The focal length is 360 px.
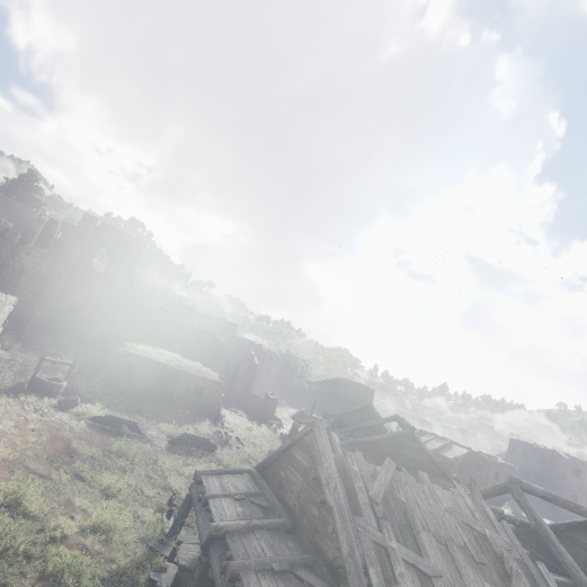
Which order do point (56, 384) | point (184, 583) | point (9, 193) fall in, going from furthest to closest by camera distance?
point (9, 193), point (56, 384), point (184, 583)

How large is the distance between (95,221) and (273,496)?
2945 cm

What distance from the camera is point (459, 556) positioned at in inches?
429

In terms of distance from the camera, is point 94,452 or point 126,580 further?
point 94,452

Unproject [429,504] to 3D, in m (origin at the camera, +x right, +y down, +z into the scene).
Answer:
(4.43, 6.92, 12.24)

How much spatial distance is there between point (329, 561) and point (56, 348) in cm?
2722

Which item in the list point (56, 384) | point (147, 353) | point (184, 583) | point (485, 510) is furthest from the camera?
point (147, 353)

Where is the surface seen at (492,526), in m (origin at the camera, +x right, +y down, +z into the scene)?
(6.73, 7.94, 12.79)

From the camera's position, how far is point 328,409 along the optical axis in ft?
262

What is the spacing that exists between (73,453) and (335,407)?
206 feet

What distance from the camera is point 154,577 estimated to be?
39.2 feet

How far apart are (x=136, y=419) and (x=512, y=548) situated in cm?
2037

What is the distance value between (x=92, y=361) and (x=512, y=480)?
94.5 ft

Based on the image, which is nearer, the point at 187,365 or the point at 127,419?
the point at 127,419

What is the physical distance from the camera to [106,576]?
36.3 feet

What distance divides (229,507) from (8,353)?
2052 cm

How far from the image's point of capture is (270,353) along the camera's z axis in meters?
66.4

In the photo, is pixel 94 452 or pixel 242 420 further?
pixel 242 420

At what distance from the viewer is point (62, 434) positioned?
18066 mm

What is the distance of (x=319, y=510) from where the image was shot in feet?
35.0

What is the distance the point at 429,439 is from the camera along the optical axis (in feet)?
146

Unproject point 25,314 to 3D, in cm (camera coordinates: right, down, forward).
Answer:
(-2279, 185, 2960)

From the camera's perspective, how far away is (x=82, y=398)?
2247cm
